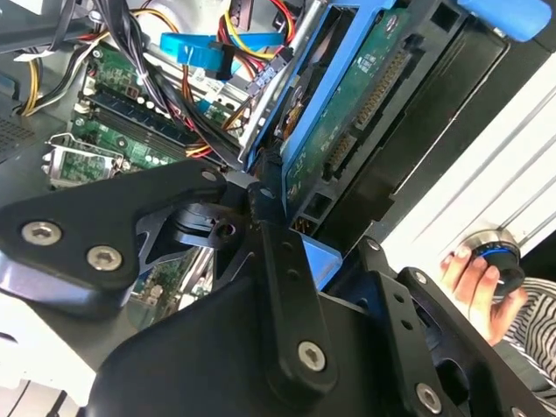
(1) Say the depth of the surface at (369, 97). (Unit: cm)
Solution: around 10.5 centimeters
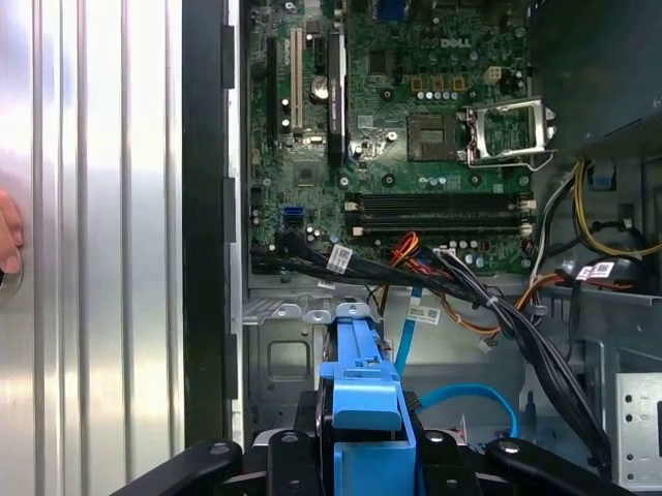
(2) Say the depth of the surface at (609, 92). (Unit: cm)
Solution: around 26.9 centimeters
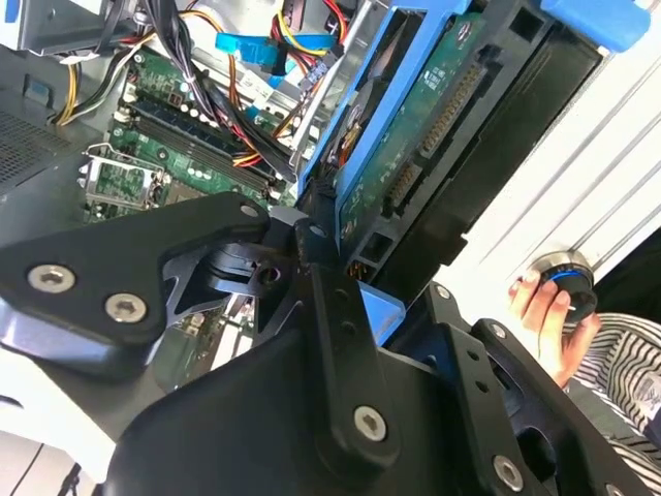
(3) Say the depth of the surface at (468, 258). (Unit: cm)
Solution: around 46.2 centimeters
